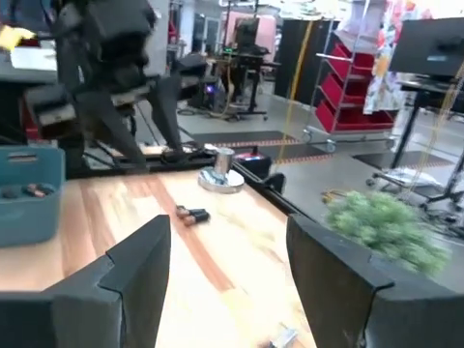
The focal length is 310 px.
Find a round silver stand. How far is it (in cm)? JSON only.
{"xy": [221, 180], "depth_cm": 68.1}
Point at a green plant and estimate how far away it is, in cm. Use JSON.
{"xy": [371, 217], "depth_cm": 36.1}
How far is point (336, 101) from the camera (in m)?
3.822
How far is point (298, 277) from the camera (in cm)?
9.4
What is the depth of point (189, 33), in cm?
506.5
